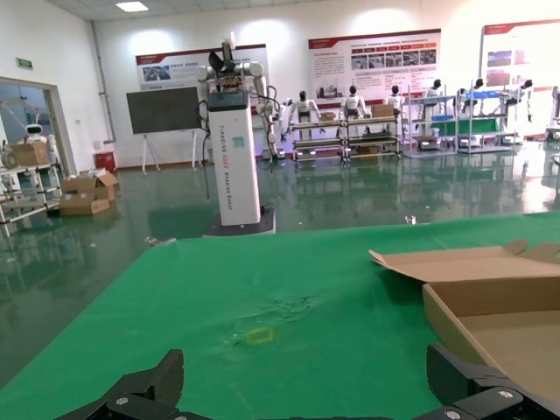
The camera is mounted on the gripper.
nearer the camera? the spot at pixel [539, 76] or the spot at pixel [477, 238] The spot at pixel [477, 238]
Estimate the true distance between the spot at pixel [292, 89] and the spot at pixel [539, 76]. 4.44 metres
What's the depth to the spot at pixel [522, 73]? 6.12 metres
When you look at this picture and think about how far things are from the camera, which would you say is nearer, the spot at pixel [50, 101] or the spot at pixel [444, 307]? The spot at pixel [444, 307]
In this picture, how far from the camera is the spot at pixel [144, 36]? 6.47 metres
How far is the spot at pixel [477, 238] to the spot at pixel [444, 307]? 0.44 metres
